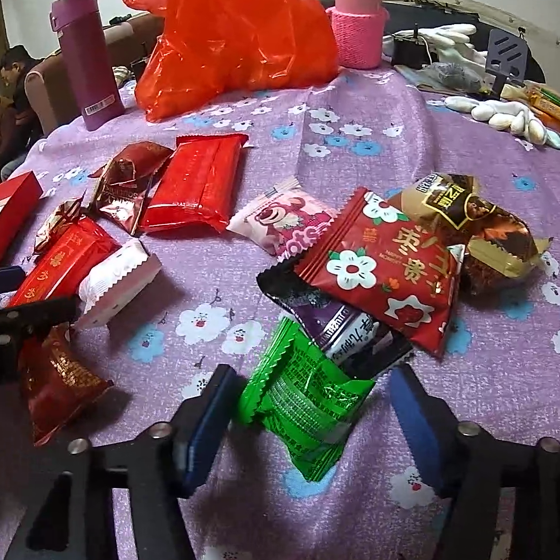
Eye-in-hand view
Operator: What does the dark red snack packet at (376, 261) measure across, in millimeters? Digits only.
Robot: 61
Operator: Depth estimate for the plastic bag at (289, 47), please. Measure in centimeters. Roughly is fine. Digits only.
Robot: 26
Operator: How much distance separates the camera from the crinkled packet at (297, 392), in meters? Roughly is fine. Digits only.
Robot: 0.11
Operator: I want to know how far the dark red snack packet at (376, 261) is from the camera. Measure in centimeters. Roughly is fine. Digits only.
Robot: 12
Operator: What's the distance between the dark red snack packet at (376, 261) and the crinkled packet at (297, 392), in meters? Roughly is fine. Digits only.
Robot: 0.06
